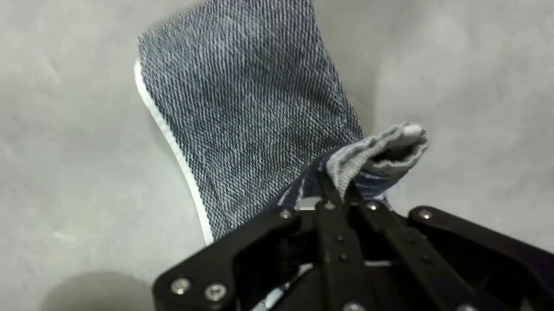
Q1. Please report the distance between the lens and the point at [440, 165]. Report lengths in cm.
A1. ~33.6cm.

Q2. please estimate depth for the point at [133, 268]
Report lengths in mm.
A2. ~347mm.

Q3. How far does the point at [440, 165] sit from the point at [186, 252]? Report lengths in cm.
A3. ~28.8cm.

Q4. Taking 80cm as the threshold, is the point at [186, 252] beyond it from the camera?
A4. No.

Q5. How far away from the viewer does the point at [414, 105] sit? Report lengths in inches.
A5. ~12.4in.

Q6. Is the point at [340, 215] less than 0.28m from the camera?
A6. Yes.

